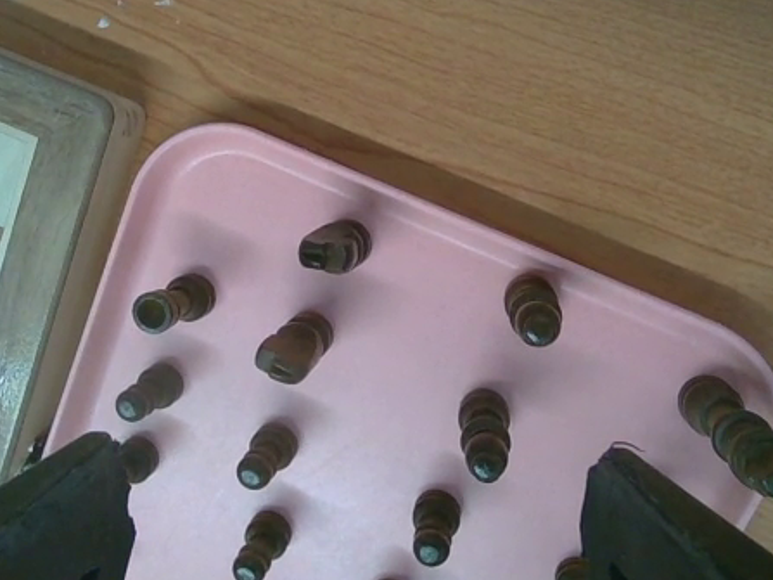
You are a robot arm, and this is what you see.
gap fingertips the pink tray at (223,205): 15.5 cm
